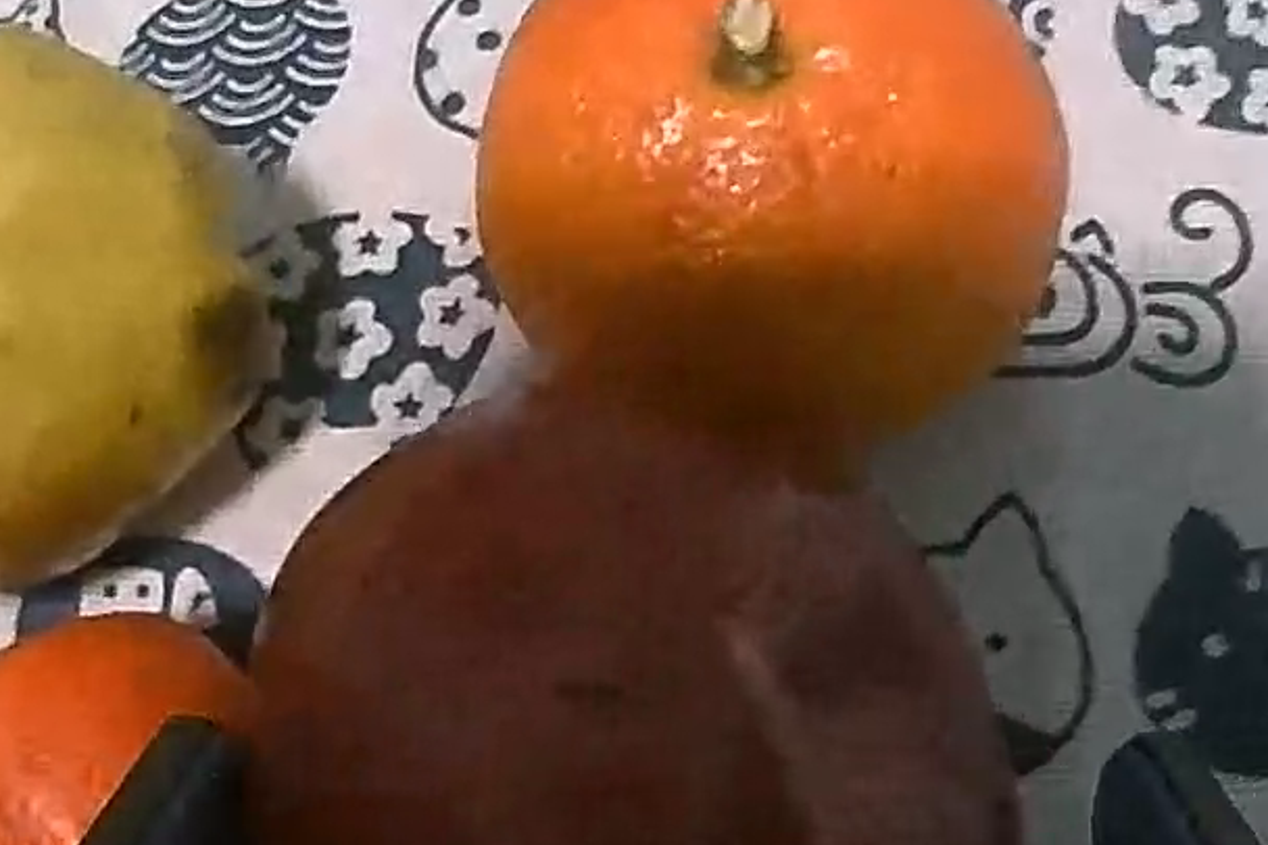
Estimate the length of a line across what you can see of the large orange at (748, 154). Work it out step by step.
Physical size ≈ 5.8 cm
Edges: (500, 72), (1052, 256)
Size in pixels = sqrt((1052 - 500)^2 + (256 - 72)^2) = 582 px
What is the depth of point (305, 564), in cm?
10.7
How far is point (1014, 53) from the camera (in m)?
0.121
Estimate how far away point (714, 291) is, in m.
0.117
